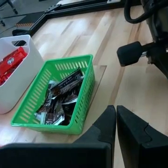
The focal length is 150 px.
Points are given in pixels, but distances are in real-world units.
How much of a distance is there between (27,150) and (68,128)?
0.18 meters

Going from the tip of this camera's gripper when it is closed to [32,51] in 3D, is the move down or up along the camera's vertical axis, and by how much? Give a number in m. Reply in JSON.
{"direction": "up", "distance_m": 0.103}

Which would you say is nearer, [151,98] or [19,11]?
[151,98]

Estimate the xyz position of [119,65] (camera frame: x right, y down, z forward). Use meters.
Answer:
(0.078, -0.041, 0.328)

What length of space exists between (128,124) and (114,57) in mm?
295

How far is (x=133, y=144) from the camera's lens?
0.206ft

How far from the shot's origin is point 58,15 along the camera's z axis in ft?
2.10

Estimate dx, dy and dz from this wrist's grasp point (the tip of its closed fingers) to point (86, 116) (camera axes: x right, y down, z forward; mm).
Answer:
(-18, 39, 166)

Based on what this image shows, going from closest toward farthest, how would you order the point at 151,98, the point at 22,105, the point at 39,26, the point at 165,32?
the point at 165,32, the point at 151,98, the point at 22,105, the point at 39,26

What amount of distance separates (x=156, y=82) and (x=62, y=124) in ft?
0.59

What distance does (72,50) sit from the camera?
1.440 feet

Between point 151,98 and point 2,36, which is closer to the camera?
point 151,98

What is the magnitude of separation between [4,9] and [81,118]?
5.37 m

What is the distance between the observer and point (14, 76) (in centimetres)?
35.7

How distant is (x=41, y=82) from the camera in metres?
0.32

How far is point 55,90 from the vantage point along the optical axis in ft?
0.97

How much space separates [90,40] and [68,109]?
24.7cm

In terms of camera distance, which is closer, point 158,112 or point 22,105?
point 158,112

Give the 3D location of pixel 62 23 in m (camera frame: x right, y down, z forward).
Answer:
(-0.079, -0.230, 0.589)

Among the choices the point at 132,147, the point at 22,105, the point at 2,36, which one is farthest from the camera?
the point at 2,36

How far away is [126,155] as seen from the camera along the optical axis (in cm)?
7.6

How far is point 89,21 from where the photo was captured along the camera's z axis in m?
0.52

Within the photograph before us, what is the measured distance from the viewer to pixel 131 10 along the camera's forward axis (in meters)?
0.47

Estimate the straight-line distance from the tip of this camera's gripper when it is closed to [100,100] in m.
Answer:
0.18

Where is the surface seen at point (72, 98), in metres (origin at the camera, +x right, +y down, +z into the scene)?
(-0.020, 0.025, 0.270)

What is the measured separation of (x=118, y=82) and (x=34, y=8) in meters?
4.34

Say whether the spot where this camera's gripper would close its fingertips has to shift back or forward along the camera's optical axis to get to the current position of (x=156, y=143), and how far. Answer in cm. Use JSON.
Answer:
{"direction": "back", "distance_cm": 5.3}
